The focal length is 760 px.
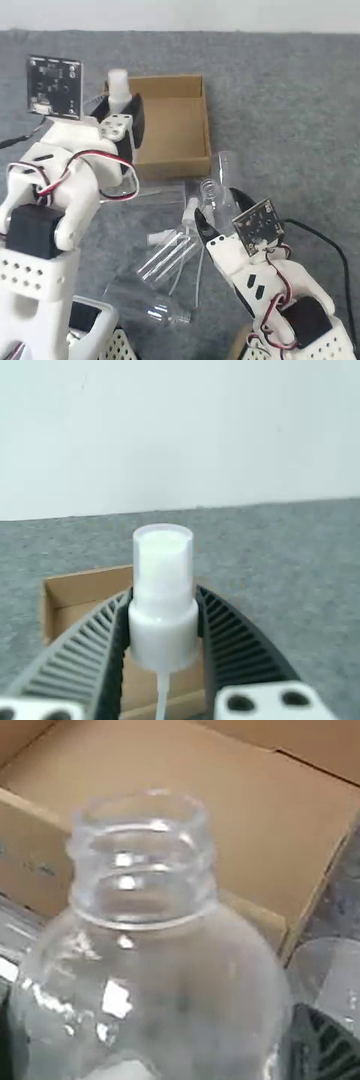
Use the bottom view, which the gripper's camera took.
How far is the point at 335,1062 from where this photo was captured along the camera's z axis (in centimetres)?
11.5

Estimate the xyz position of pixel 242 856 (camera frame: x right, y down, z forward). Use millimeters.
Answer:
(26, -18, 323)

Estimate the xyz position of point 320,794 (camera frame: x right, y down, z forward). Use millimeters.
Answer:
(64, -48, 351)

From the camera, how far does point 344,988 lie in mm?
268

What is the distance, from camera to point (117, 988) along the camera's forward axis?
4.59 inches

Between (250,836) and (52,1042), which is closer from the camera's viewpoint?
(52,1042)

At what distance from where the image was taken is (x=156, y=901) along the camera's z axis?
0.385ft

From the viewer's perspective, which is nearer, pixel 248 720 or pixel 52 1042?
pixel 52 1042

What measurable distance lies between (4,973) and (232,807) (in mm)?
134

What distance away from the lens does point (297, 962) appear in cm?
27.2

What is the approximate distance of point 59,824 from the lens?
240mm

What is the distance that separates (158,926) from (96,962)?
1.1 cm

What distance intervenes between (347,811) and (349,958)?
0.299ft

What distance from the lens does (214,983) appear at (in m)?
0.119

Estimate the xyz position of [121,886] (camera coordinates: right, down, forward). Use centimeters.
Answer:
(-0.9, -0.2, 11.7)

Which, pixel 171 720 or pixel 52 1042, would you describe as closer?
pixel 52 1042

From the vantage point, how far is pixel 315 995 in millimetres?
265

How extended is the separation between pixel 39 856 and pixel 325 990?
10.8cm

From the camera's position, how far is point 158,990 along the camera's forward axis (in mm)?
117
